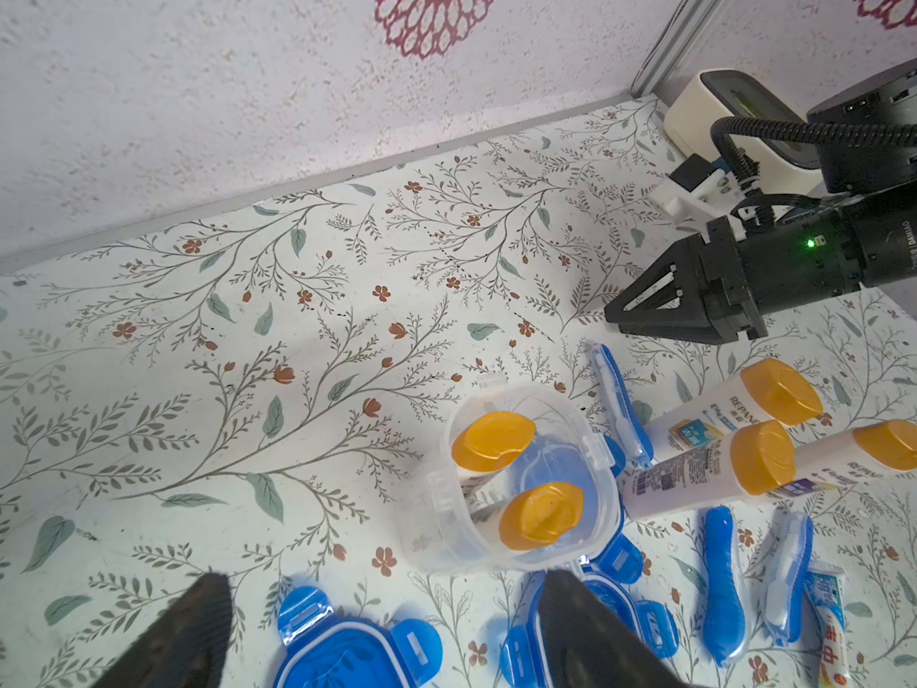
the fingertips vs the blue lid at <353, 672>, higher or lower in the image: higher
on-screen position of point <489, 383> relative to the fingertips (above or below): above
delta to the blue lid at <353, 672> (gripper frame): 2.6 cm to the left; 18.2 cm down; 8.0 cm forward
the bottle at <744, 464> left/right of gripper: right
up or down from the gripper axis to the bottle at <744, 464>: down
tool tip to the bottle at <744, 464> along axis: 13.0 cm
